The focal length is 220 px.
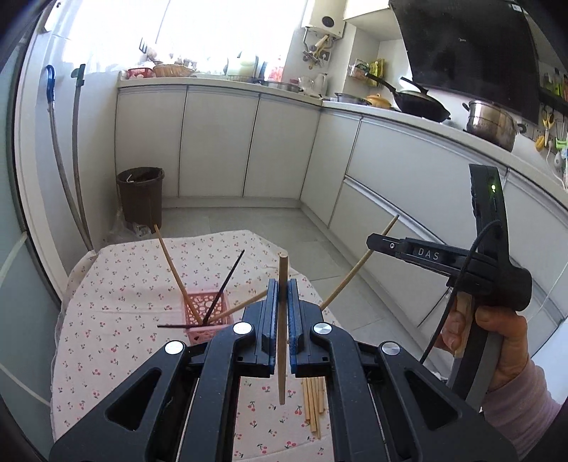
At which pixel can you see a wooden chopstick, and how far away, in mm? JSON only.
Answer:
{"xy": [282, 355], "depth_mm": 119}

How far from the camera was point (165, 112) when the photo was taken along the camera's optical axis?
2.927 feet

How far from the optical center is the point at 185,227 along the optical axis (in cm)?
109.5

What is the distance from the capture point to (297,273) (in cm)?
57.5

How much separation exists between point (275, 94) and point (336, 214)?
0.749 m

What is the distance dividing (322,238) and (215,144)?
823 millimetres

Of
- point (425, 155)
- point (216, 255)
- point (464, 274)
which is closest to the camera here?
point (464, 274)

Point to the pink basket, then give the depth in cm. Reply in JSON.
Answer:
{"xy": [206, 320], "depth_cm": 33.5}

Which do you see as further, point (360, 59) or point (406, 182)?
point (360, 59)

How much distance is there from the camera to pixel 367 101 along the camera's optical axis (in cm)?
109.2

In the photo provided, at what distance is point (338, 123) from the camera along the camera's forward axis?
42.25 inches

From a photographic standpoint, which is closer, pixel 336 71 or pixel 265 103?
pixel 265 103

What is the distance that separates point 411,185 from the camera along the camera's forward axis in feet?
2.320

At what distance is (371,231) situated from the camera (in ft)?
3.022

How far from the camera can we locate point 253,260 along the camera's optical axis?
1.874 feet

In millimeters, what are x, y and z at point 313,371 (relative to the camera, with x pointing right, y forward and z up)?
(10, 65, -49)

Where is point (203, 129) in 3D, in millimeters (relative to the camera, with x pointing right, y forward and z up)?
(-433, 1026, 546)

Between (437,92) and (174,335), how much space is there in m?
1.663

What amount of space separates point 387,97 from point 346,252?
1182 millimetres
